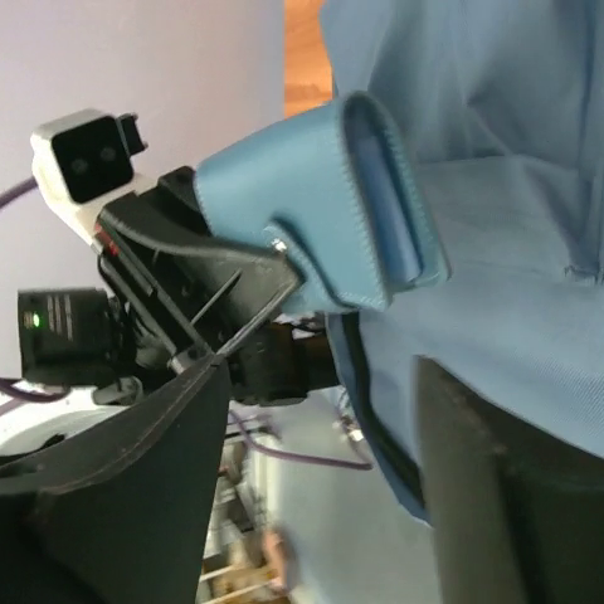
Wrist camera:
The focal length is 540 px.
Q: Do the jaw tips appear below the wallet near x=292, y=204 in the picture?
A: yes
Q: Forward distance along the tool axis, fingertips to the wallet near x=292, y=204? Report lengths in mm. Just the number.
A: 77
